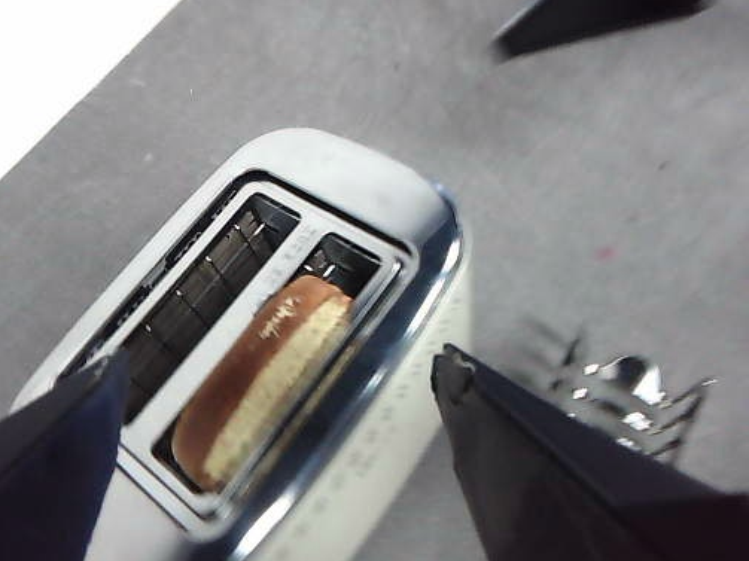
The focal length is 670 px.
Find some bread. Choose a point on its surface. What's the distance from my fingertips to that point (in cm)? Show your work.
Where the fingertips would meet: at (289, 395), depth ≈ 12.3 cm
Bread: at (241, 396), depth ≈ 31.4 cm
Forward = object depth - fingertip depth = 31.4 - 12.3 = 19.1 cm
Right of the fingertips ≈ -2.0 cm
Down from the fingertips ≈ 4.6 cm
Distance = √(forward² + right² + down²) = √(19.1² + (-2.0)² + 4.6²) = 19.7 cm
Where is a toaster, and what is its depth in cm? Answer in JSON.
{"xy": [429, 209], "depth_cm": 35.0}
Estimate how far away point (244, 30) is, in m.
0.730
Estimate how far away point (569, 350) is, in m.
0.471
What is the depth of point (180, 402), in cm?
32.7
